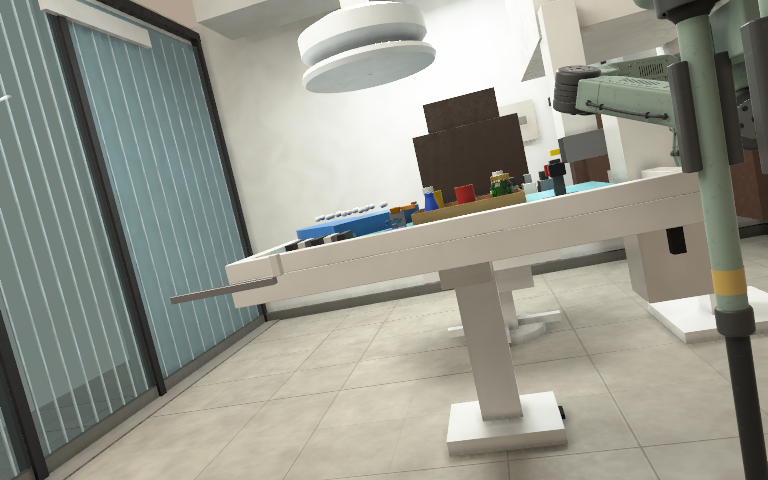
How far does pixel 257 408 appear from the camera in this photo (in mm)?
2943

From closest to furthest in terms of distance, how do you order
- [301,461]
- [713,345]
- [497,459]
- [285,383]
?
[497,459]
[301,461]
[713,345]
[285,383]

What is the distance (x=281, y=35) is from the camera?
193.38 inches

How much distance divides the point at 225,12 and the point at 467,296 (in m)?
3.300

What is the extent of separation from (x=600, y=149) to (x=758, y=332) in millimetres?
1447

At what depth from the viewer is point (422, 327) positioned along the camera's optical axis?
151.23 inches

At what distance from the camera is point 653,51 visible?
4345 millimetres

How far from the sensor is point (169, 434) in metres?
2.847

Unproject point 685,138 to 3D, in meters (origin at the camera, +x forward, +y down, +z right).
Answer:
(0.800, -0.157, 0.465)

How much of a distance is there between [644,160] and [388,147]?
11.533 feet

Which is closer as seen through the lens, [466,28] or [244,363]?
[244,363]

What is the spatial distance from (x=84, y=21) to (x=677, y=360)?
160.42 inches

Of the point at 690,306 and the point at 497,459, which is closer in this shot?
the point at 497,459

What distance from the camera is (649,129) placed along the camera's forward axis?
1.467 metres

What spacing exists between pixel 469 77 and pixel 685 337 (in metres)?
2.956

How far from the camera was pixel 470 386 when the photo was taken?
259.4 cm

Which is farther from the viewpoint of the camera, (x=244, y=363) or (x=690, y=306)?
(x=244, y=363)

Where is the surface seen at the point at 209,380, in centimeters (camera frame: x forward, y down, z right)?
(370.0, 100.2, -124.5)

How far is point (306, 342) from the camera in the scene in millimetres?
4152

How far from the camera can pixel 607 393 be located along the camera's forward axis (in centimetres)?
220.8

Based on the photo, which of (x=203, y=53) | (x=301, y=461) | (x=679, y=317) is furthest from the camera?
(x=203, y=53)

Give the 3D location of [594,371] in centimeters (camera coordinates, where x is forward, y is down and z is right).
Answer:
(244.9, 62.1, 99.4)

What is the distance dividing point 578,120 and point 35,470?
294.6 centimetres
